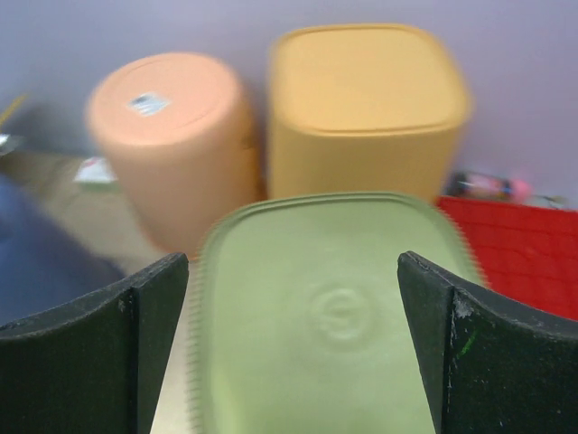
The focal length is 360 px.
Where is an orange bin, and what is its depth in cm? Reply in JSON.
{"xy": [172, 122], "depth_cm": 42.2}
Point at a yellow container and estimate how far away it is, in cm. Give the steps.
Pixel: (370, 103)
Edges: (271, 109), (469, 114)
Size in the image = sqrt((469 - 271)**2 + (114 - 109)**2) = 198 px
True size ~ 19.7 cm
Distance = focal length * true size / size in the image = 360 * 19.7 / 198 = 35.8 cm
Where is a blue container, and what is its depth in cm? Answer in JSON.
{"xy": [47, 270], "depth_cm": 40.5}
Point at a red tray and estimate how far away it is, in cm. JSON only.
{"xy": [525, 246], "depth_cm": 52.8}
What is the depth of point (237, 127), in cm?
45.5
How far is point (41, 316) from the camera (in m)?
0.08
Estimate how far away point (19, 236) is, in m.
0.37
